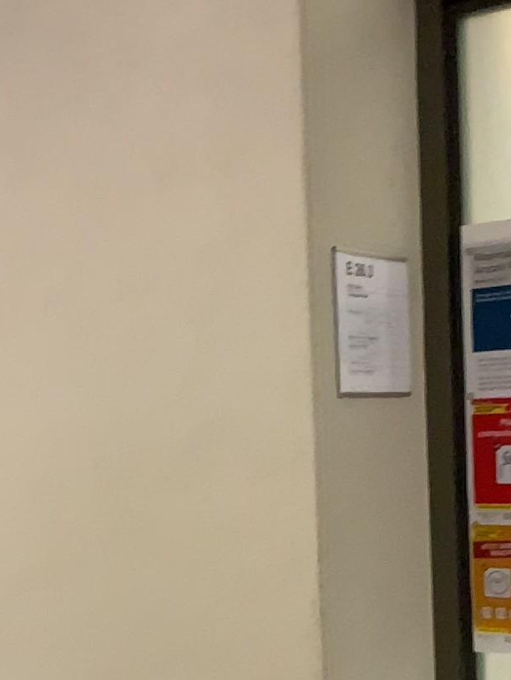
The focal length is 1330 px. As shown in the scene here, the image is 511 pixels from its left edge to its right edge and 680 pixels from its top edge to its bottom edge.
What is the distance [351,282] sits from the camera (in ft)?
6.45

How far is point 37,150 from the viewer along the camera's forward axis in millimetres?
2222

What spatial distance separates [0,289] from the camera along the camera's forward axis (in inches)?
89.1

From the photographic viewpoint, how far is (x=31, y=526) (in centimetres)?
221

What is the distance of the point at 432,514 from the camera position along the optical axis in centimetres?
213

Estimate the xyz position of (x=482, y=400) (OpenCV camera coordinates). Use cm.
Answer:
(36, 10, 211)

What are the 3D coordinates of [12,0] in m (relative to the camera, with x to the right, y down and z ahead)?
(-0.40, -0.55, 2.27)

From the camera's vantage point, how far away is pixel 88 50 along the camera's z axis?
2165mm

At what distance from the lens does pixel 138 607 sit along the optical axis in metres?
2.08

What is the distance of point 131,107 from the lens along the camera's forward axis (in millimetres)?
2109

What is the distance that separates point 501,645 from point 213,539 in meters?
0.50

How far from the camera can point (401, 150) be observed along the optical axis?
2037 mm

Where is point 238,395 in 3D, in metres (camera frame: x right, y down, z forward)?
(-0.03, 0.08, 1.97)
